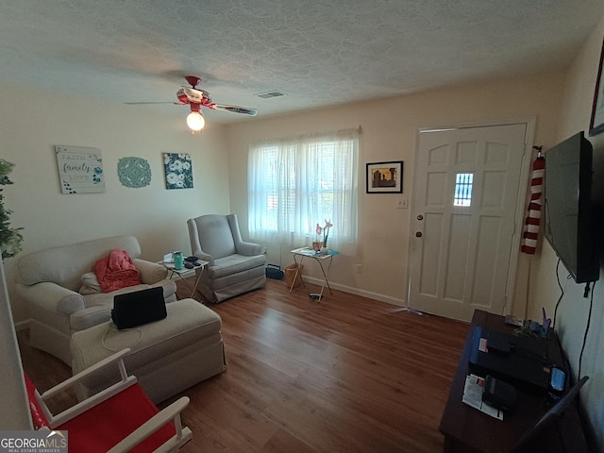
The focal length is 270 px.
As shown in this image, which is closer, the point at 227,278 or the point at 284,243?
the point at 227,278

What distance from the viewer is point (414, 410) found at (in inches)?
72.6

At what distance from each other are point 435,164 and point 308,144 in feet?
5.47

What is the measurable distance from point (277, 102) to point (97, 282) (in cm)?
279

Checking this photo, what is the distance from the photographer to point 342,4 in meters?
1.45

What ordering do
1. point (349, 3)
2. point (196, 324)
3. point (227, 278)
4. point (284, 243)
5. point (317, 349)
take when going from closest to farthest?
1. point (349, 3)
2. point (196, 324)
3. point (317, 349)
4. point (227, 278)
5. point (284, 243)

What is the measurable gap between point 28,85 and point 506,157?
470 cm

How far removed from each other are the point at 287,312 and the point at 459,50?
9.52 feet

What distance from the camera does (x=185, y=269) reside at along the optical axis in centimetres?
304

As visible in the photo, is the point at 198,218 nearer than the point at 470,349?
No

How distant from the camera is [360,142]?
11.2ft

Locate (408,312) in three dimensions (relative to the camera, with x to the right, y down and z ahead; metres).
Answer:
(1.24, 1.00, 3.19)

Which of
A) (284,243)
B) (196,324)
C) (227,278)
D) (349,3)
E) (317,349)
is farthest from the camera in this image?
(284,243)

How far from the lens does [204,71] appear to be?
2.35 m

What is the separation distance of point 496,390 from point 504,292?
6.28 ft

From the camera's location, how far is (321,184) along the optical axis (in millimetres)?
3775

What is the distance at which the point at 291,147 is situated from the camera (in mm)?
3973

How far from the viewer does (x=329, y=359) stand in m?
2.38

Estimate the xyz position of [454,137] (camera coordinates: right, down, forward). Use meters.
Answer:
(1.56, -0.91, 2.80)

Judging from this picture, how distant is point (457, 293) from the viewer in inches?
118

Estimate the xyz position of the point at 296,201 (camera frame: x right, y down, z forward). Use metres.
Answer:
(-0.08, -0.37, 4.03)

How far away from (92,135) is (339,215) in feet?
10.3
